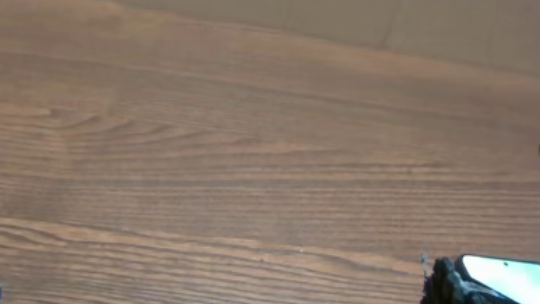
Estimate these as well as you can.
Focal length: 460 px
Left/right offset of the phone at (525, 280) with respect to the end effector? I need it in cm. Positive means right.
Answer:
22.4
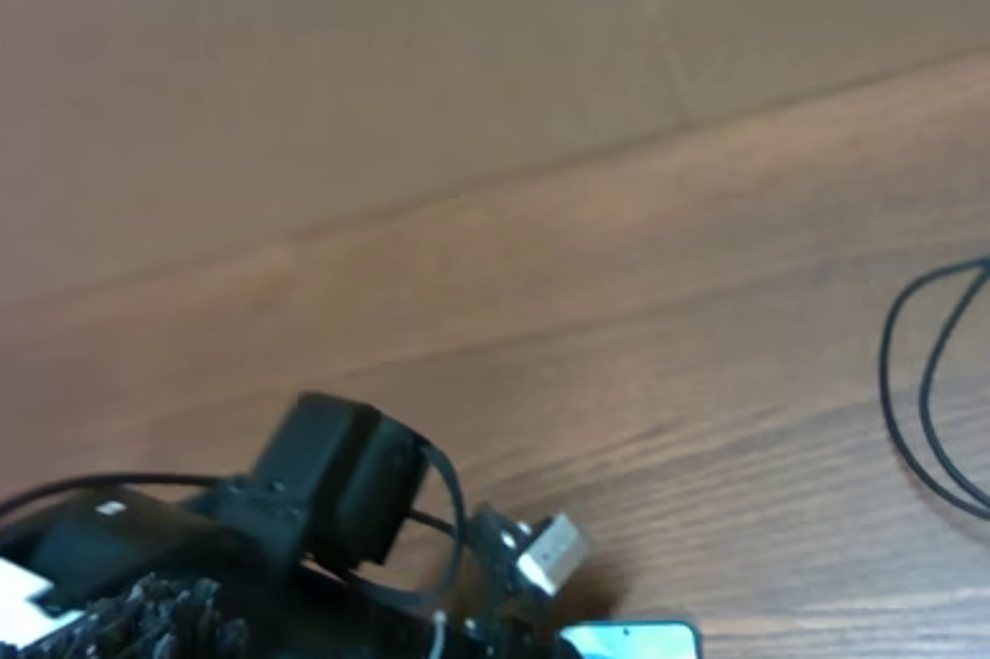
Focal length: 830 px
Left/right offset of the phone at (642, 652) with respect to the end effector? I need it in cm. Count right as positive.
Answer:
1.2
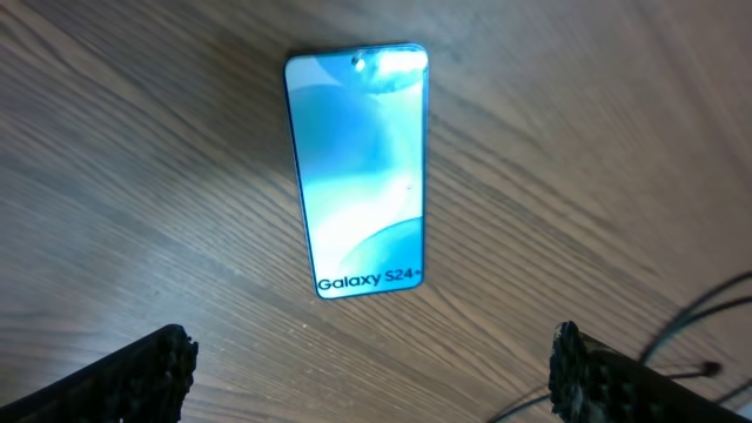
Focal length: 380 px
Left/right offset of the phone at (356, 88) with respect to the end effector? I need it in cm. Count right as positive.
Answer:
-1.0
